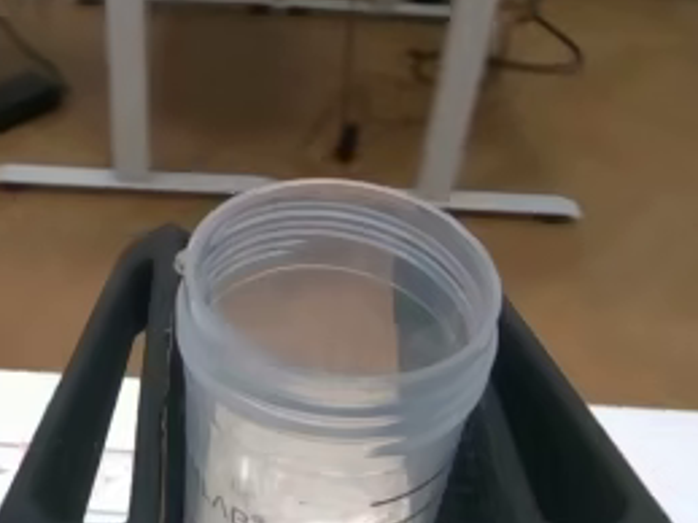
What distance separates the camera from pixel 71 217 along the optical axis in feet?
5.414

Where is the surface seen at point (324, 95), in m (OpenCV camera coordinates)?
(-0.065, -0.399, 2.149)

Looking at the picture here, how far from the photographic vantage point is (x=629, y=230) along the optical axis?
1.840 metres

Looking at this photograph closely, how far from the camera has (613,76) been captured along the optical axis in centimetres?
237.7

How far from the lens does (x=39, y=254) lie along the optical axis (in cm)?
155.2

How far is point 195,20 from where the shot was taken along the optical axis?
7.915ft

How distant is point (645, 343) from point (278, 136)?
886 mm

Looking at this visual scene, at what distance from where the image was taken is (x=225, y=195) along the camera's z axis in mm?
1761

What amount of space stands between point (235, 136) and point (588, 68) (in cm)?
100.2

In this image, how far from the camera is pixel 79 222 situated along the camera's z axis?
1.638 metres

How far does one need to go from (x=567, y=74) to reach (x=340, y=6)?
659mm

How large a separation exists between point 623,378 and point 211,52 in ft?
4.358

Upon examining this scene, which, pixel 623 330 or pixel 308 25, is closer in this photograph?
pixel 623 330

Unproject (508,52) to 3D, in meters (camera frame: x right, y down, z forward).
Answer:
(0.413, -0.554, 2.436)

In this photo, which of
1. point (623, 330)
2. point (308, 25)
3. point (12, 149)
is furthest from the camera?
point (308, 25)

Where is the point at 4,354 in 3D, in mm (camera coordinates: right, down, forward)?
(-556, 149, 1349)

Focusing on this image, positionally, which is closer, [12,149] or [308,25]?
[12,149]

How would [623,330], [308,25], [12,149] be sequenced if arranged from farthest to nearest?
[308,25]
[12,149]
[623,330]

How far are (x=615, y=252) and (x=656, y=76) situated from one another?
2.691 ft

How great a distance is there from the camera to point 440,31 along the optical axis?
8.220ft

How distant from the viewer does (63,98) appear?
78.54 inches

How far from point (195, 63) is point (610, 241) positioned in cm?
109.0
